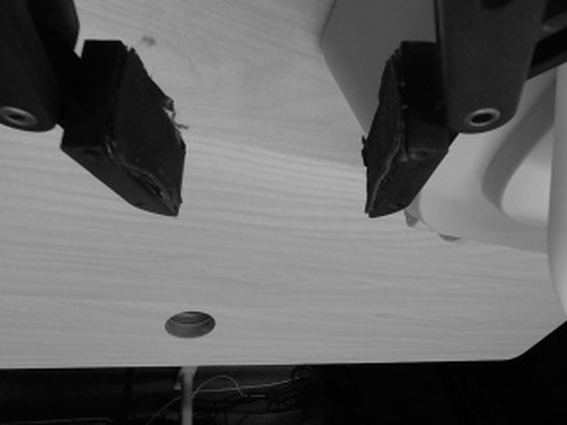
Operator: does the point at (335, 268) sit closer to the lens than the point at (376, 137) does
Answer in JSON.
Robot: {"answer": false}
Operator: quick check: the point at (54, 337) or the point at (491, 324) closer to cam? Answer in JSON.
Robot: {"answer": "point at (54, 337)"}
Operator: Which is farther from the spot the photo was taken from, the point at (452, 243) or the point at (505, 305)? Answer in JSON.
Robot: {"answer": "point at (505, 305)"}
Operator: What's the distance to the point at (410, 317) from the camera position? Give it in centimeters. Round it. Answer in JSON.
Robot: {"answer_cm": 46}
